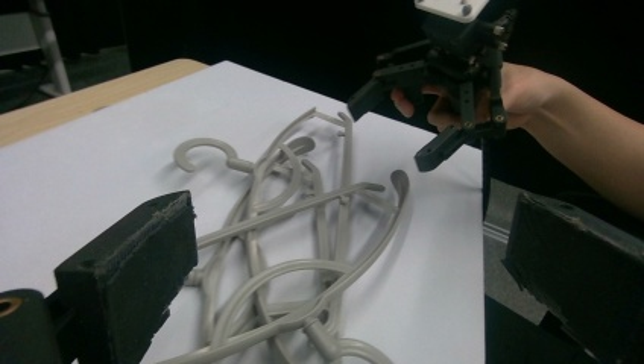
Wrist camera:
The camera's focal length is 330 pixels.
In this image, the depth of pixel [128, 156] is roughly 37 centimetres.
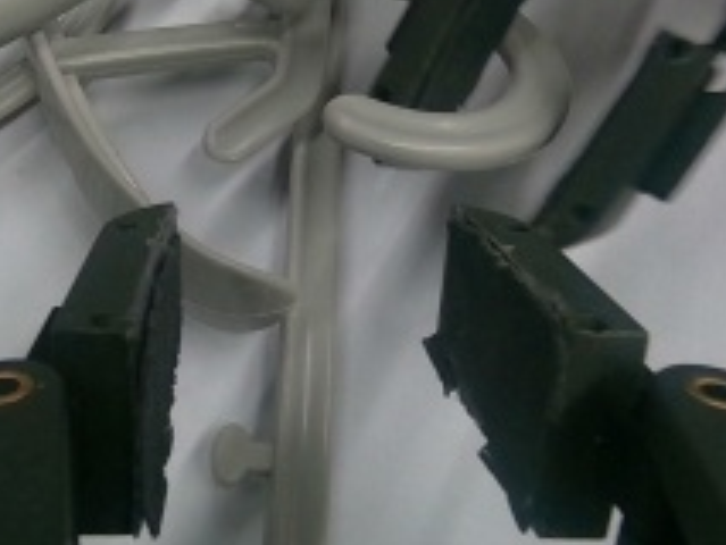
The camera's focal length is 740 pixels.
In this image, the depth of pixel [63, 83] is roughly 15 centimetres.
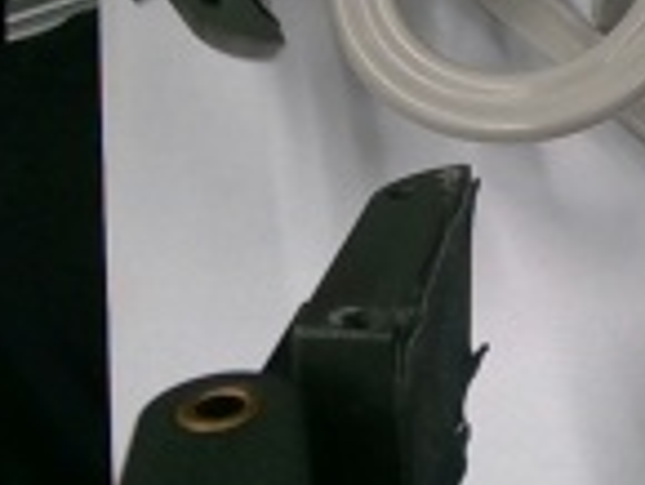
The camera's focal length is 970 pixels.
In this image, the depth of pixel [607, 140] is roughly 17 centimetres.
